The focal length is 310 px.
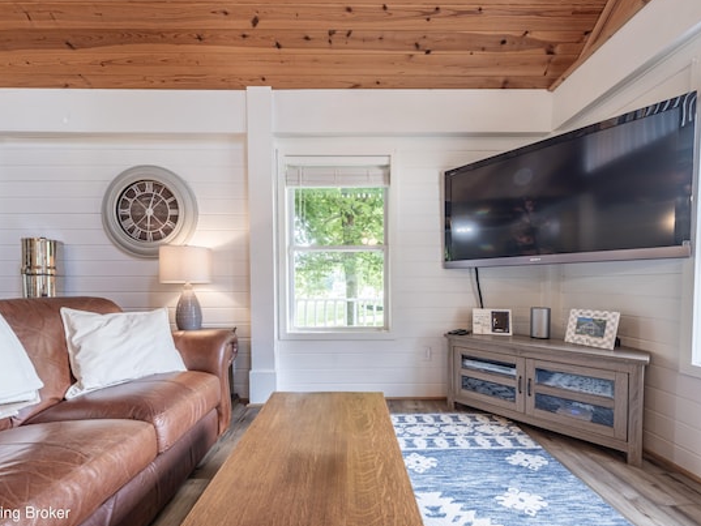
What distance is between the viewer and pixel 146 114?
244cm

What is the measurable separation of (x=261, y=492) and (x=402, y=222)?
2.20m

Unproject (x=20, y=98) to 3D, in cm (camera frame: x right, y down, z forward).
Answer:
(-263, -131, 238)

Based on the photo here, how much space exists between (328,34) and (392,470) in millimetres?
2613

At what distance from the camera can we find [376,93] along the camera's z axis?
253 cm

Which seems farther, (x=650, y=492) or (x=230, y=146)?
(x=230, y=146)

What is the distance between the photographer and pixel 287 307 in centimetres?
272

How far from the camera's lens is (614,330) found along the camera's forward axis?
194cm

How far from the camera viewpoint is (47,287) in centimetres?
239

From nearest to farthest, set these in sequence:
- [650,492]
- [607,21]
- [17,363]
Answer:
1. [17,363]
2. [650,492]
3. [607,21]

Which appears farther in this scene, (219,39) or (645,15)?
(219,39)

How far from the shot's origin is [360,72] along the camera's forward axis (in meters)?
2.42

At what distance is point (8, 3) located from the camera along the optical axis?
1.97m

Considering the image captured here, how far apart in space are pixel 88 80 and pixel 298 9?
1.76 metres

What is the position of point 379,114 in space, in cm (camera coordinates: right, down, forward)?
(23, -123, 254)

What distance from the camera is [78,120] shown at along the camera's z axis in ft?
7.94

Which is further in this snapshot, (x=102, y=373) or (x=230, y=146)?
(x=230, y=146)

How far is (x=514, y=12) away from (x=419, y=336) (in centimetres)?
248

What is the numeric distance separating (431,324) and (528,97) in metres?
2.04

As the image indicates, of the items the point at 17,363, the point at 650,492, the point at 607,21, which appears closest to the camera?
the point at 17,363

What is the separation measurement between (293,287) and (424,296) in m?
1.17

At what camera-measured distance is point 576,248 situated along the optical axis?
2049 millimetres

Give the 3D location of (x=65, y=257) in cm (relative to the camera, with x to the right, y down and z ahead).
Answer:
(-245, -5, 259)
